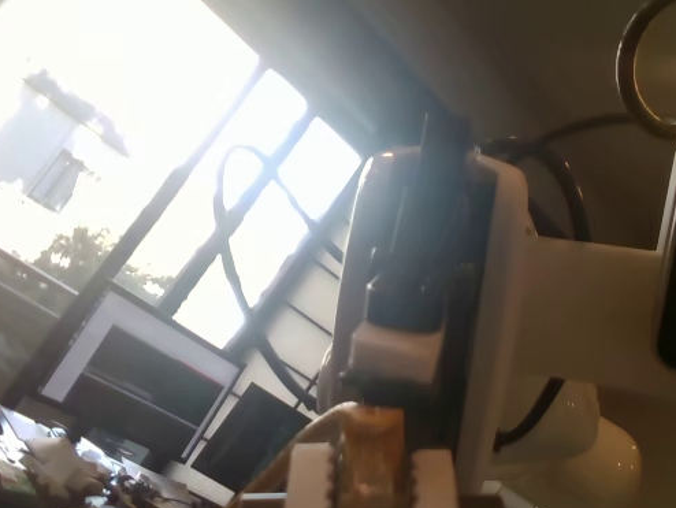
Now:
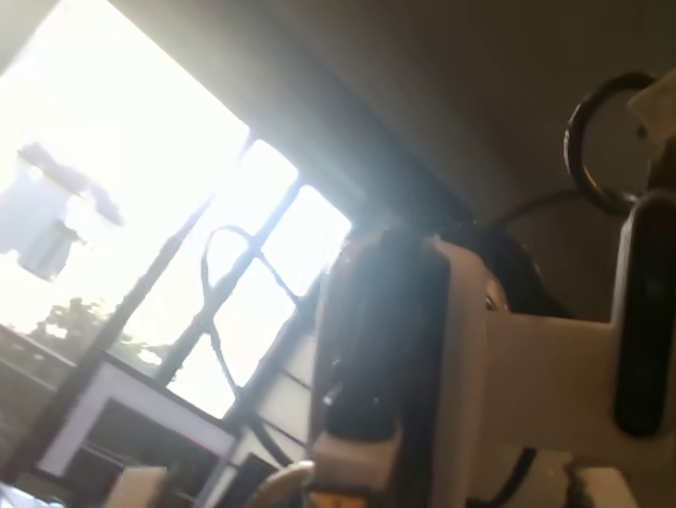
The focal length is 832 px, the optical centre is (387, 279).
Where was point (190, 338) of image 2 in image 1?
[195, 269]
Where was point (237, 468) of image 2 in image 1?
[239, 398]
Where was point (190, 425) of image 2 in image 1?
[194, 357]
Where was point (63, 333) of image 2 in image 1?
[67, 262]
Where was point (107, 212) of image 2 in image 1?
[113, 143]
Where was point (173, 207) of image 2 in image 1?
[178, 138]
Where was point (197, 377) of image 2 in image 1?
[202, 306]
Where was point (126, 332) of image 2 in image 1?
[131, 263]
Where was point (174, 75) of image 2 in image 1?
[181, 2]
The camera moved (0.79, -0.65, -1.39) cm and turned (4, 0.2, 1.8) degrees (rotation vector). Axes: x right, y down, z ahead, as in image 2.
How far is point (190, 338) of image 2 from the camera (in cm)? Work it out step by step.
In image 1: (195, 269)
Lens distortion: small
Corrected for the turn = (195, 269) rotated by (-4, -0.2, -1.8) degrees = (192, 333)
Disparity in y = 333 − 338 = -5 px, too small to triangulate
Estimated depth ≈ 325.8 cm
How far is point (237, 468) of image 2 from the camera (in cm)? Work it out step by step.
In image 1: (239, 398)
Lens distortion: small
Corrected for the turn = (239, 398) rotated by (-4, -0.2, -1.8) degrees = (239, 463)
Disparity in y = 463 − 468 = -5 px, too small to triangulate
Estimated depth ≈ 279.5 cm
